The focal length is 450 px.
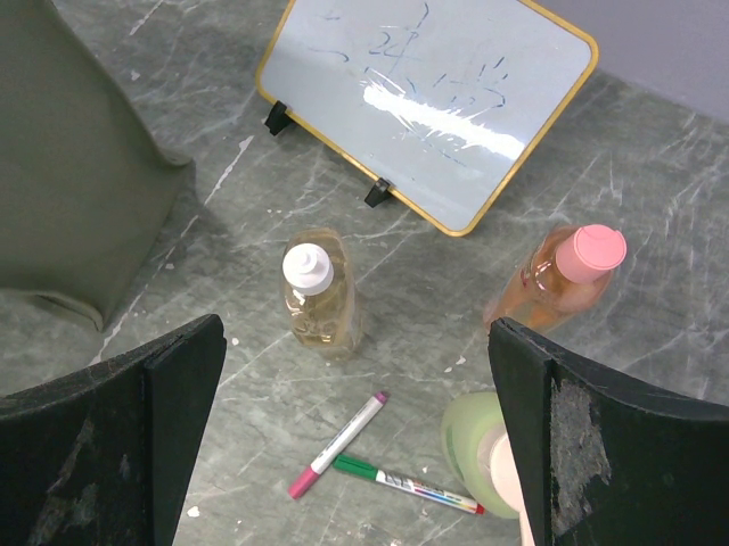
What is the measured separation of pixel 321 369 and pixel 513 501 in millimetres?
241

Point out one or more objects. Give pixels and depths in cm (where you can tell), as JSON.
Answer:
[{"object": "green marker", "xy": [404, 484], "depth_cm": 40.3}, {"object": "red marker", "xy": [342, 444], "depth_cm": 41.5}, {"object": "peach pump", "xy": [506, 476], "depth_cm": 24.5}, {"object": "clear amber bottle", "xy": [319, 298]}, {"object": "orange pink-capped bottle", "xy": [558, 279], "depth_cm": 29.0}, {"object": "table", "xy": [355, 375], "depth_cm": 44.1}]

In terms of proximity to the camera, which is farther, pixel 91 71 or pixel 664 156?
pixel 664 156

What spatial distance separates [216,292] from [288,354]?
10.2 centimetres

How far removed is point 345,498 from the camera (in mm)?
410

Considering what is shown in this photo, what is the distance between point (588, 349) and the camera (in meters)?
0.441

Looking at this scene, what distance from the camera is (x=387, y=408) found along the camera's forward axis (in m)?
0.431

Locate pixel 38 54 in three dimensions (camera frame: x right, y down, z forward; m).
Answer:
(-0.231, -0.149, 0.306)

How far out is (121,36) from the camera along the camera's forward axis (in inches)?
22.44

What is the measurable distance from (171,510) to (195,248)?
41.2 centimetres

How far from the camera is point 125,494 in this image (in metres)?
0.086

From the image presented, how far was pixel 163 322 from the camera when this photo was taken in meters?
0.463

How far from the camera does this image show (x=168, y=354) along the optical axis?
0.103 meters

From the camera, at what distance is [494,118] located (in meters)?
0.418

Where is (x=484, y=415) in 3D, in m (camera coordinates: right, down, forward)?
(0.077, 0.100, 0.306)

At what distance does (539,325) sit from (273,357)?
0.256m

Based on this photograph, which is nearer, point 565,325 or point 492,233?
point 565,325

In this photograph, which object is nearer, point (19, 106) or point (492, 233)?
point (19, 106)
